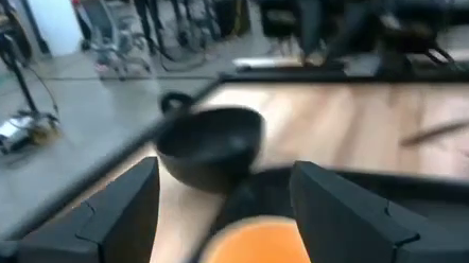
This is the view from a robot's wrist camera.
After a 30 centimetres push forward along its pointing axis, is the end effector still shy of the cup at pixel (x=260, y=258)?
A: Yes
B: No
B

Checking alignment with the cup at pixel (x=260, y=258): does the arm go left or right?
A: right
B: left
A

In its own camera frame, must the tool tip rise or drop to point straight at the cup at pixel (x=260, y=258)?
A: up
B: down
B

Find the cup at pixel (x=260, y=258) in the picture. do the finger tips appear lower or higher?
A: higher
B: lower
A

